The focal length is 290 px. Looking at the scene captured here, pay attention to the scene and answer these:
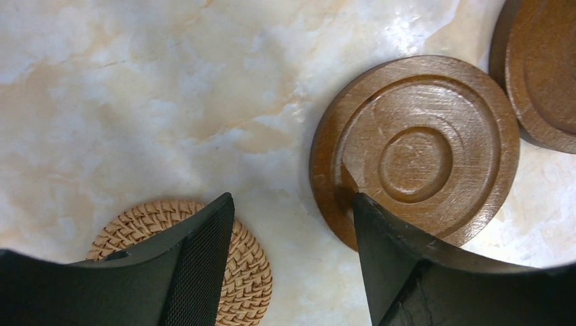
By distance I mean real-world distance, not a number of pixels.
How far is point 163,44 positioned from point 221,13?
30mm

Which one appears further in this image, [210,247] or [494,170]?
[494,170]

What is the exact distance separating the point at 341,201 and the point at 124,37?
0.127 meters

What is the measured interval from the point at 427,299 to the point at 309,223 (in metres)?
0.095

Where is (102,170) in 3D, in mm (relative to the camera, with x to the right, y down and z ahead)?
(-94, 3, 143)

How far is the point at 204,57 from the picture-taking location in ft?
0.443

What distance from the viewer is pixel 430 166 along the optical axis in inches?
5.98

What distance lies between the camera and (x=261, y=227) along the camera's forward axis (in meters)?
0.159

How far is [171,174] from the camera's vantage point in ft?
0.482

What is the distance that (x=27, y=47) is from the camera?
0.416 feet

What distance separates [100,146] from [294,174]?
9.5cm

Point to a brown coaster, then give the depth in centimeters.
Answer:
(414, 146), 14.9 centimeters

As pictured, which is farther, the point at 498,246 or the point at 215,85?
the point at 498,246

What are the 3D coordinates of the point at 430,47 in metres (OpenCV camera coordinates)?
(0.068, -0.057, 0.144)

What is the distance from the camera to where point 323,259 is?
0.168 m

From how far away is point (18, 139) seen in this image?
0.136m

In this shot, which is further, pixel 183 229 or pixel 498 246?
pixel 498 246

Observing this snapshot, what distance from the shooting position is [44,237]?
0.148 m
